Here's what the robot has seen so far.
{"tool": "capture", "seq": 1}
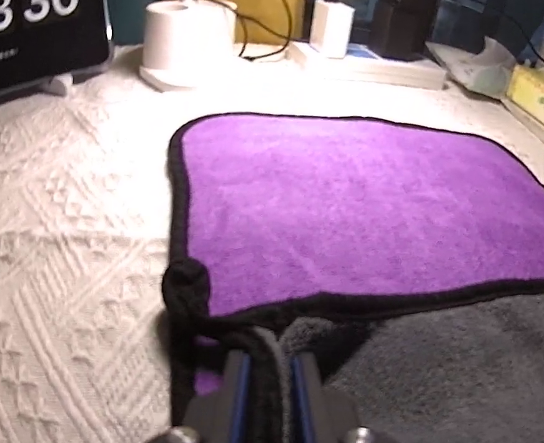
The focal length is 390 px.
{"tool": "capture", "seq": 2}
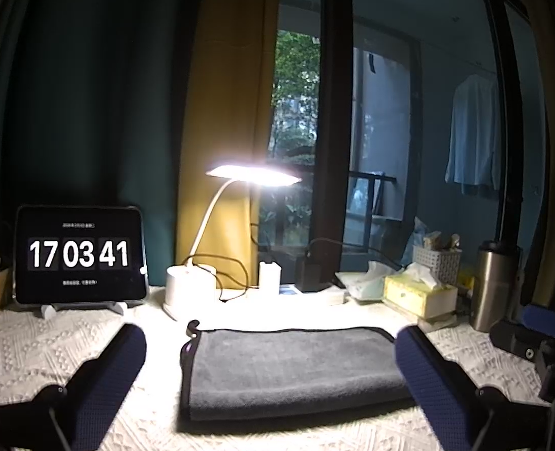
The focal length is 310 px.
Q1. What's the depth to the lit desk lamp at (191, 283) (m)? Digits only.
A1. 0.507

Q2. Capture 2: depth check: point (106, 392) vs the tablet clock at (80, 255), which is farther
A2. tablet clock at (80, 255)

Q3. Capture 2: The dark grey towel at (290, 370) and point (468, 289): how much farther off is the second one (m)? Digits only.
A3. 0.269

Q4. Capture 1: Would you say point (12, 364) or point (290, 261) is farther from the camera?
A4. point (290, 261)

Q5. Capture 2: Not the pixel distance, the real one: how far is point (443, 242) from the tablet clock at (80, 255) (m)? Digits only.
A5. 0.765

